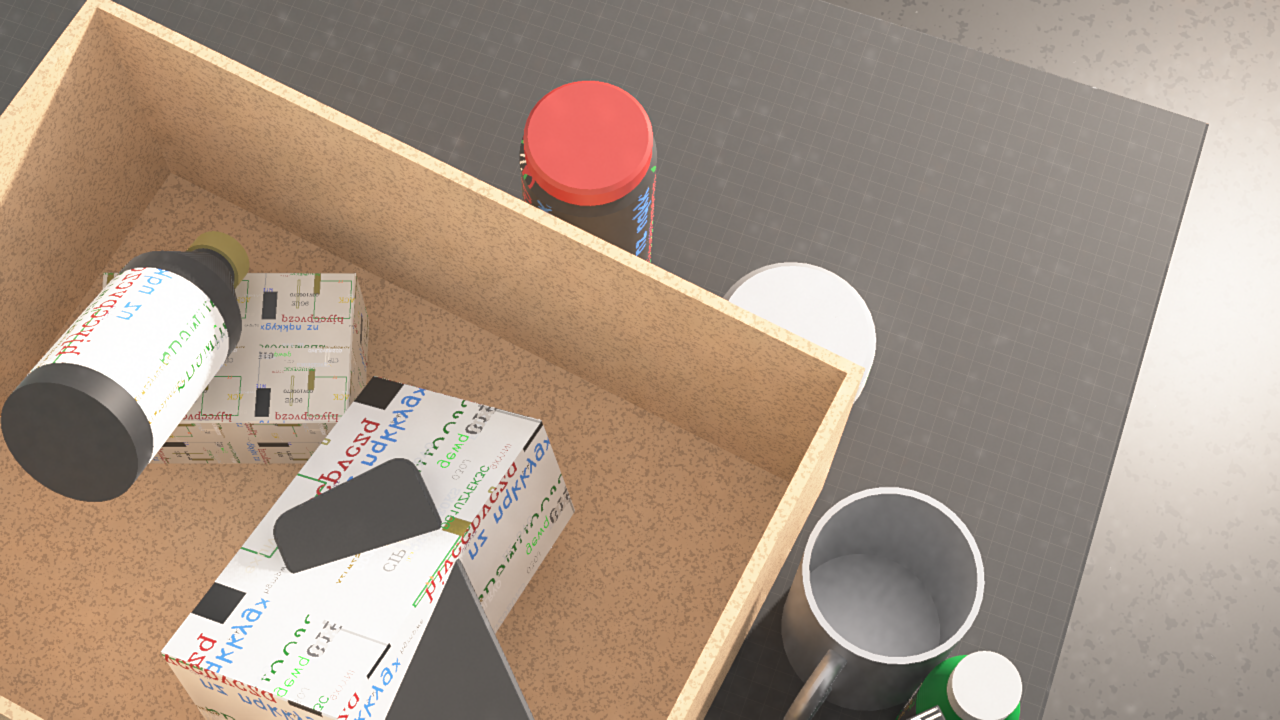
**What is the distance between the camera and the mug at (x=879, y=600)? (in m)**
0.960 m

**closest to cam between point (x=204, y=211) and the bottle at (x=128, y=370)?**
the bottle at (x=128, y=370)

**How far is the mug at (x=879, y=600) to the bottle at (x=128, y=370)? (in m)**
0.387 m

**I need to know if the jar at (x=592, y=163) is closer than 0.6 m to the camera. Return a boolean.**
false

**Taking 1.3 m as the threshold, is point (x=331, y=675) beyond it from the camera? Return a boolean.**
false

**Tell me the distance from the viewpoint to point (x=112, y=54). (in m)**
0.921 m

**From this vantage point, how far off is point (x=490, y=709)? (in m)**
0.819 m

